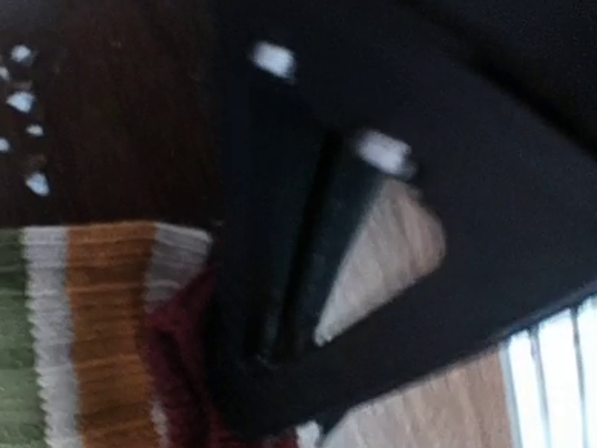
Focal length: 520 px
### Of point (321, 28) and point (115, 338), is the latter farther from the camera?
Yes.

### What's the distance from my viewpoint to point (359, 418)? Measure in cm. Leave out the unit.
11.9

### Please estimate how far point (109, 336) lies from point (115, 338). Measure in cm. Leave out the unit.
0.1

### Need depth of point (590, 318) from the camera. Measure in cm. Leave out the unit.
18.3

### Is point (20, 424) less than 3.4 centimeters out from the lens?
No.

